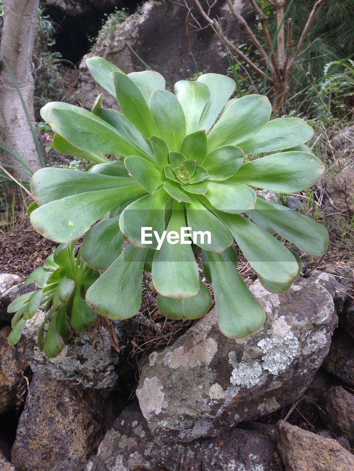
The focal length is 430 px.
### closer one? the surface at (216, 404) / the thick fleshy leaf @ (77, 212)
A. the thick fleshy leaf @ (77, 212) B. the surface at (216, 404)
A

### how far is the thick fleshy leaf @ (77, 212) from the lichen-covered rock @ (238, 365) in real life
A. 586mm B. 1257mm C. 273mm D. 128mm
C

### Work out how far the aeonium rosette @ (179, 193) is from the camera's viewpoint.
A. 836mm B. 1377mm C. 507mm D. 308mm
C

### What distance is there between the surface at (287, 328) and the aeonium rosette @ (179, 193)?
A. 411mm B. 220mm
B

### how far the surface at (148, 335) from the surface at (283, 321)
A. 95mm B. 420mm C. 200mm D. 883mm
C

